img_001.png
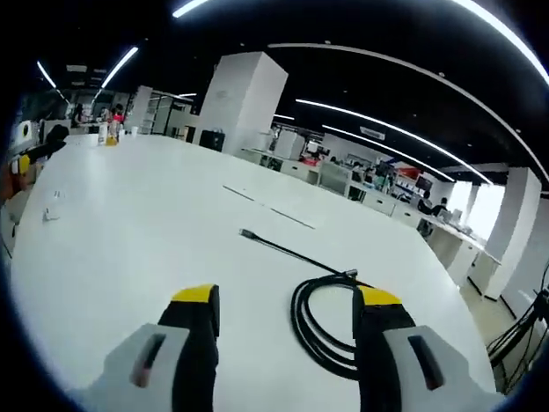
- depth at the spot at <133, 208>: 273 mm
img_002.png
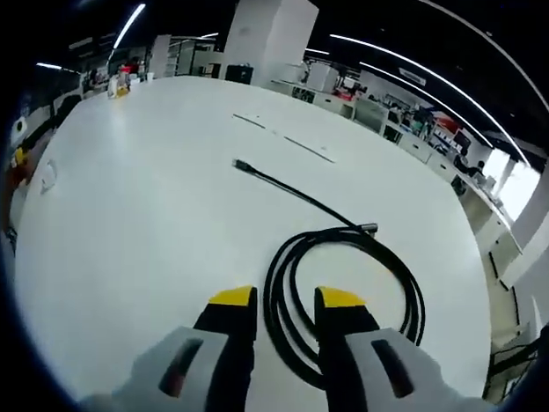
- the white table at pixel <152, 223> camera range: 155 mm
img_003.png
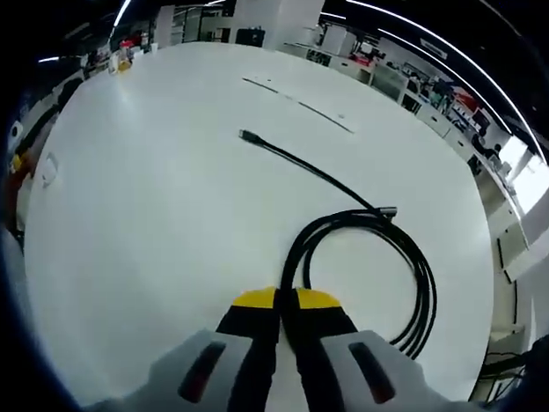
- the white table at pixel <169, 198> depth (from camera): 157 mm
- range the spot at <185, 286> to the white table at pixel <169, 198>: 85 mm
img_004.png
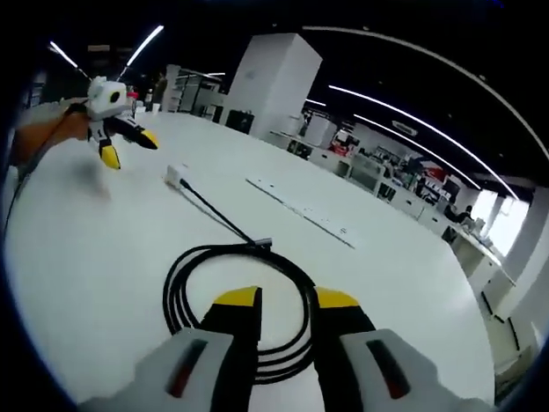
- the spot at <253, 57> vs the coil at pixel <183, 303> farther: the spot at <253, 57>
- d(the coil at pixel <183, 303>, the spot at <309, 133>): 2642 mm
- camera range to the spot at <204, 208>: 290 mm
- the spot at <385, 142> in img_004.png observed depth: 4868 mm
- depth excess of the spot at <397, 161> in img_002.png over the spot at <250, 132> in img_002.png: 139 mm
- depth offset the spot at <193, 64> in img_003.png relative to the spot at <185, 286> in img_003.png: 359 mm
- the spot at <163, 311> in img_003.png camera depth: 101 mm
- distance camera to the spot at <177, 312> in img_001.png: 73 mm
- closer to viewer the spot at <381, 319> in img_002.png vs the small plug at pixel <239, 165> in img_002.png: the spot at <381, 319> in img_002.png
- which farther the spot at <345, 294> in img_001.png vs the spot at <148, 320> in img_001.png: the spot at <345, 294> in img_001.png
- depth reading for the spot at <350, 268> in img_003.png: 144 mm
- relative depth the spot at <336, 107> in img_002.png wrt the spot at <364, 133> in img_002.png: 1299 mm
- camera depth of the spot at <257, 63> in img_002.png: 2313 mm
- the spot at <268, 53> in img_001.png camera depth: 2685 mm
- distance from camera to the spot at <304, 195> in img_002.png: 232 mm
